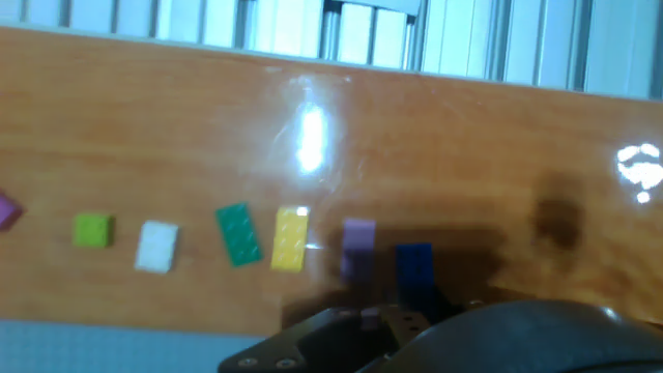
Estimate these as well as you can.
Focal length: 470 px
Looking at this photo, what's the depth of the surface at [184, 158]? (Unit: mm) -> About 247mm.
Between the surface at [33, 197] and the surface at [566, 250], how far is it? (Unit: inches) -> About 11.2in.
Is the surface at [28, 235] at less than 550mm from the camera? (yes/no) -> Yes.
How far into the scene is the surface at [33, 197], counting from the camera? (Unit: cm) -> About 24.4cm.
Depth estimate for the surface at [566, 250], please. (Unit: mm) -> About 258mm.
